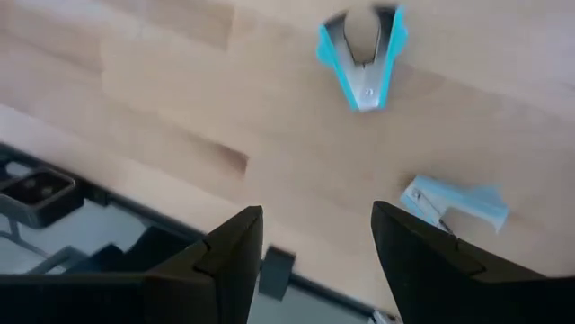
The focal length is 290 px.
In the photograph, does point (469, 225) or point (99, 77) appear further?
point (99, 77)

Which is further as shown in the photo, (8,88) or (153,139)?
(8,88)

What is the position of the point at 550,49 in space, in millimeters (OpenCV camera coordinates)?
(134, -58, 145)

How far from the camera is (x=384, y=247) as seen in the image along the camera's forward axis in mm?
92

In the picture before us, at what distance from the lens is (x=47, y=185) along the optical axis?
0.270 meters

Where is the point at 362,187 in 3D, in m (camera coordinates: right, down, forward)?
(0.055, 0.018, 0.208)

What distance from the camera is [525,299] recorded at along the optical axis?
0.044m

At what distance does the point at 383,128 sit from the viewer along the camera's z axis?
18.7 cm

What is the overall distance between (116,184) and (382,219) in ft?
0.926

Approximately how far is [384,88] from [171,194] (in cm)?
21.0

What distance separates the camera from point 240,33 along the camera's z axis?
0.190 m

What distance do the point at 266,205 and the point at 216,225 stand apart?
6.0 centimetres

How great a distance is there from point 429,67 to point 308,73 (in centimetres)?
7.1

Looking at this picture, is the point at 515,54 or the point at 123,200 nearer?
the point at 515,54

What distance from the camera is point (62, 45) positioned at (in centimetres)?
23.8

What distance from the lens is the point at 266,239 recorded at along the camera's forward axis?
25.8cm

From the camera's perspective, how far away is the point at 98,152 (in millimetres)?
278
